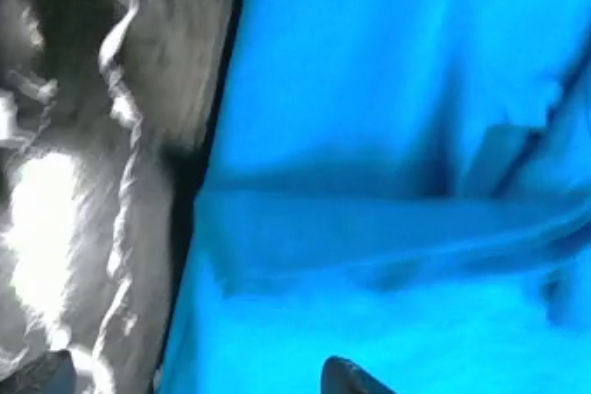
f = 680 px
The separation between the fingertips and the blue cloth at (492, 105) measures 4.9 inches.
